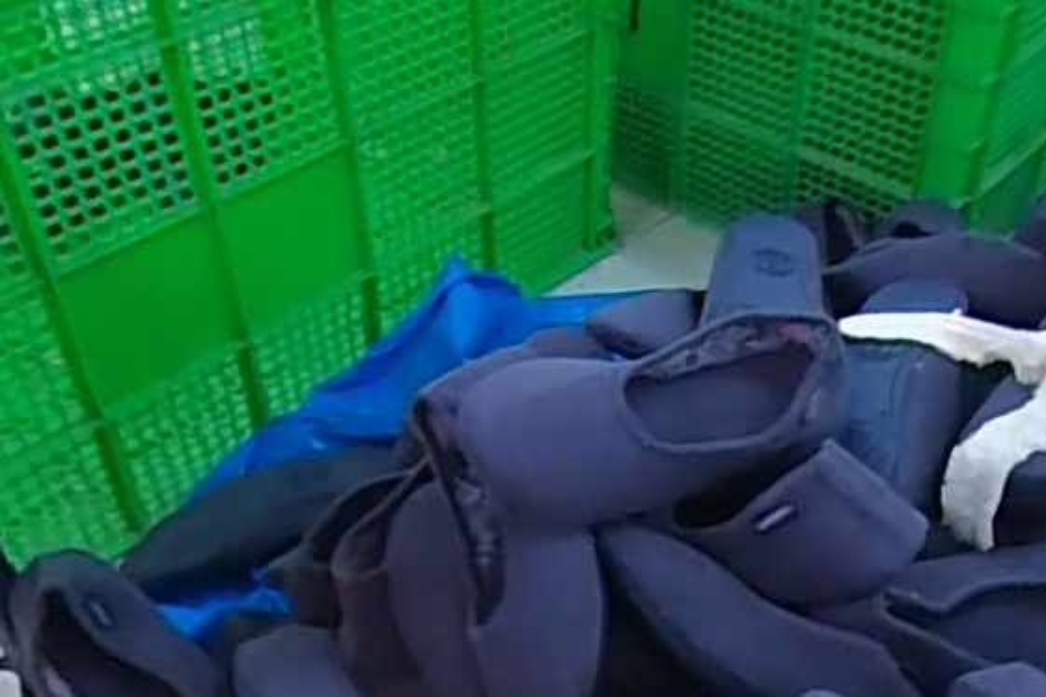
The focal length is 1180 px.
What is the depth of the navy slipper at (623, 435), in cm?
69.2
